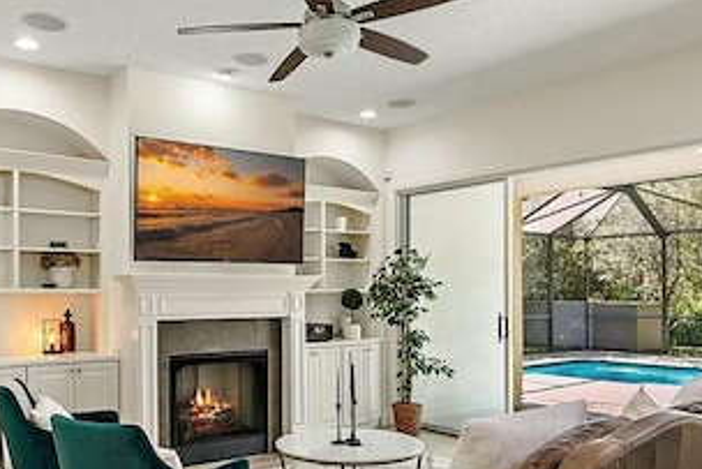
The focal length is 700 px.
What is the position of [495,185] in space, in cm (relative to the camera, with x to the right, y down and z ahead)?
(127, -42, 661)

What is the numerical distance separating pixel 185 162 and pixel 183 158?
0.12 feet

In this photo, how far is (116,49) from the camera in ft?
15.5

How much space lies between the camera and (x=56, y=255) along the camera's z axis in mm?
5214

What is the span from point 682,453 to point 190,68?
414 cm

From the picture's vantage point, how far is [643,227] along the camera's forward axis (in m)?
12.4

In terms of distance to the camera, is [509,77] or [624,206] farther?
[624,206]

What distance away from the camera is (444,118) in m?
6.78

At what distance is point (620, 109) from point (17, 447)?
459 cm

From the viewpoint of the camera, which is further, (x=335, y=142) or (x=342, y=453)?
(x=335, y=142)

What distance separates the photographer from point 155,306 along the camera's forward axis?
4.97 m

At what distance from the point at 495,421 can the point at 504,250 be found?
4251 millimetres

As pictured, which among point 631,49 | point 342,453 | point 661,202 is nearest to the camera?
point 342,453

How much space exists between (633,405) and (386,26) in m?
2.76

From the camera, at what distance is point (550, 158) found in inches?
230

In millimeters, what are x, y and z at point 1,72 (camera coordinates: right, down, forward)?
(-2472, -1138, 4790)

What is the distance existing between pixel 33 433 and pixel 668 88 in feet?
15.0

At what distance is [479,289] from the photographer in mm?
6748

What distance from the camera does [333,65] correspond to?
5266mm

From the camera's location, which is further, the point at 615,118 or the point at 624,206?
the point at 624,206

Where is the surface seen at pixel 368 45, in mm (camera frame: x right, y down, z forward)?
(69, -962, 3730)

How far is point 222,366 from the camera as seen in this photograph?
5.68 m

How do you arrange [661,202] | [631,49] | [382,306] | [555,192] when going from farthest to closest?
[661,202] → [555,192] → [382,306] → [631,49]
